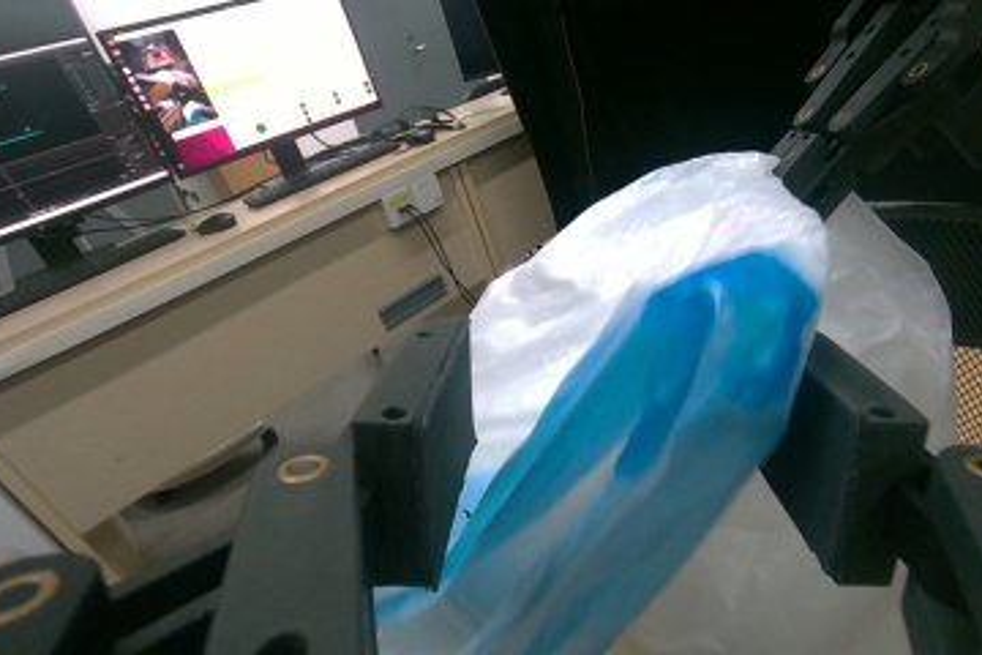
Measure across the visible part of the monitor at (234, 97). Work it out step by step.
Actual span ~ 59.4 cm
Edges: (144, 117), (365, 69)
Span in pixels = sqrt((365 - 144)**2 + (117 - 69)**2) = 226 px
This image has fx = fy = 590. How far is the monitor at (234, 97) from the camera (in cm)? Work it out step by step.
Distance = focal length * actual span / span in pixels = 590 * 59.4 / 226 = 155.1 cm
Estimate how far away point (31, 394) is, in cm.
110.3
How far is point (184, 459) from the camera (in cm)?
131.3
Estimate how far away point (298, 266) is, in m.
1.395
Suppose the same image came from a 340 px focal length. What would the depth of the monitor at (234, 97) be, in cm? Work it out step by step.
Distance = focal length * actual span / span in pixels = 340 * 59.4 / 226 = 89.4 cm
